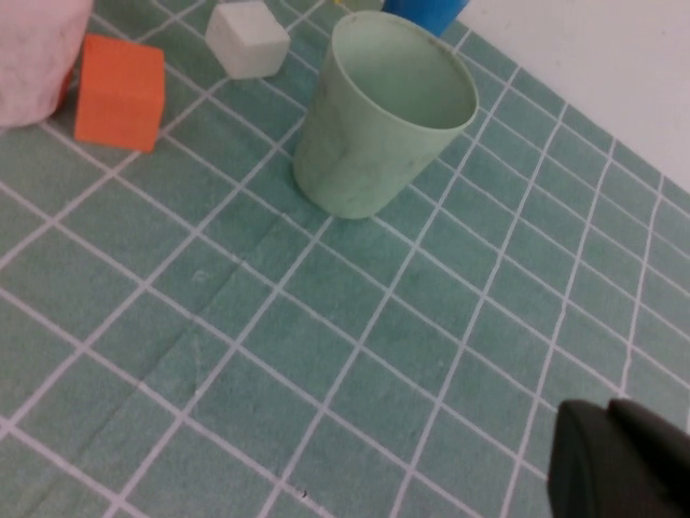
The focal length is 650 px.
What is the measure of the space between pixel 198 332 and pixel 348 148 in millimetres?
113

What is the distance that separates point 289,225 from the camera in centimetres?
35.0

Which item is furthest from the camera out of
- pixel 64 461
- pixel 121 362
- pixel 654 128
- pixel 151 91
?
pixel 654 128

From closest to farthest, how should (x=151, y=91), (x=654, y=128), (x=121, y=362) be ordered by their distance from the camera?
(x=121, y=362)
(x=151, y=91)
(x=654, y=128)

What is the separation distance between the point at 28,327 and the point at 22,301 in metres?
0.012

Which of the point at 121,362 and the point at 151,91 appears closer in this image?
the point at 121,362

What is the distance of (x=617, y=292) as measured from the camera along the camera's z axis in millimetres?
438

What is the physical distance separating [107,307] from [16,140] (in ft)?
0.312

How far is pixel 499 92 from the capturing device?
511mm

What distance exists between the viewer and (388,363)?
0.330 meters

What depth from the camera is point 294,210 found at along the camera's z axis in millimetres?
358

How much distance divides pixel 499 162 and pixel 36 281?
1.036ft

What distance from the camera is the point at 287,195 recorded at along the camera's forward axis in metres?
0.361

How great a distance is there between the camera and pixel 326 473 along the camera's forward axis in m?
0.284

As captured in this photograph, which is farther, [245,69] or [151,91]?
[245,69]

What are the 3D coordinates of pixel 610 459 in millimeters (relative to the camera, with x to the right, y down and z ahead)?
(38, 26, 91)

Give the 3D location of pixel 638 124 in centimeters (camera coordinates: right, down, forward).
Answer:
(24.7, -11.7, 53.8)

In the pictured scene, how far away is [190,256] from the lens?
31.4 cm

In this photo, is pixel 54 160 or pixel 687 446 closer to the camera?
pixel 687 446

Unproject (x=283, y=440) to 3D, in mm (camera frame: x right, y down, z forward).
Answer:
(-23, 75, 283)

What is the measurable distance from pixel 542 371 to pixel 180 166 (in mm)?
230

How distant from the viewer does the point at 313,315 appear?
32.5 cm

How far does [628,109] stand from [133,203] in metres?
0.411
